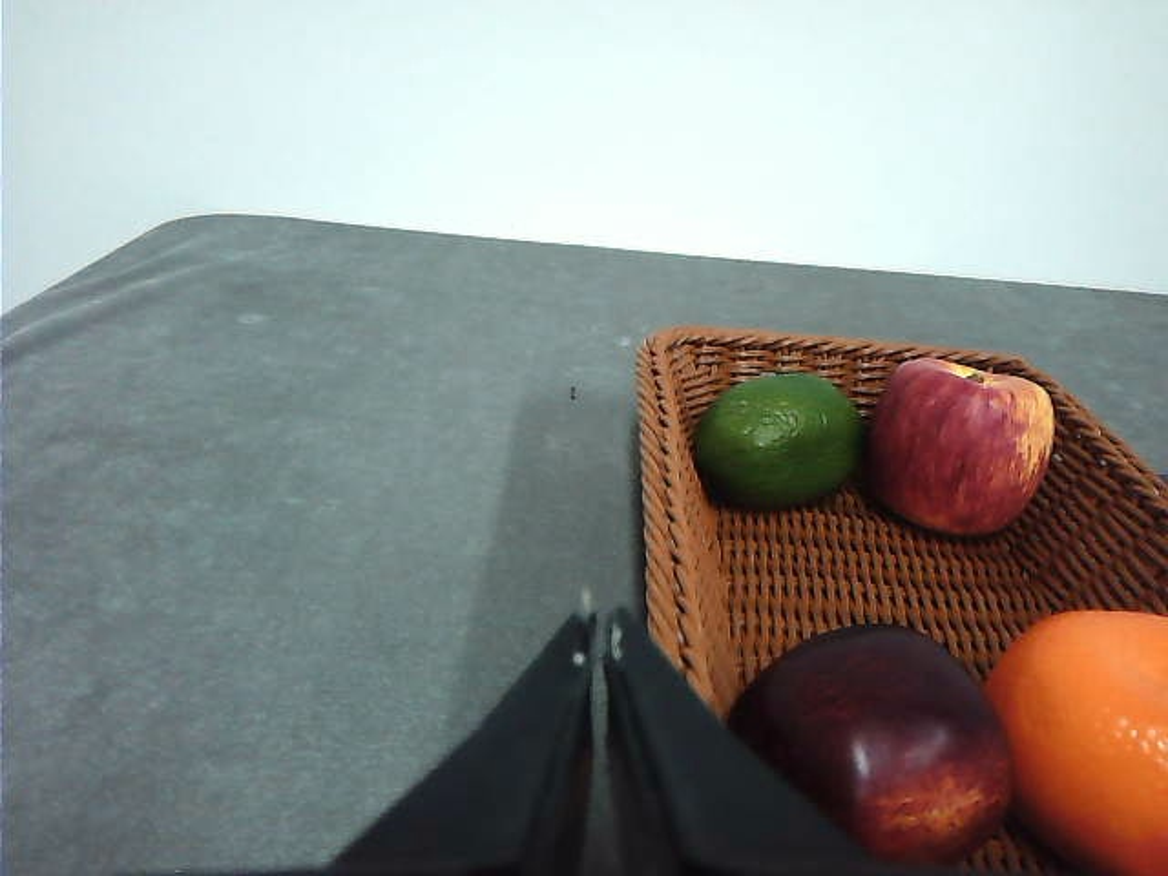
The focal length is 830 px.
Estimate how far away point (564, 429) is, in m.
0.440
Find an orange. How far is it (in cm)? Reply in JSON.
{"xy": [1077, 688], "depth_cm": 21.3}
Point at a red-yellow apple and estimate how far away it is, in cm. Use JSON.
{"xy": [962, 437], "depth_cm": 32.6}
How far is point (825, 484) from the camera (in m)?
0.353
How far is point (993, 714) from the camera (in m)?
0.204
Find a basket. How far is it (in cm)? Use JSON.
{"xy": [740, 583], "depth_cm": 32.2}
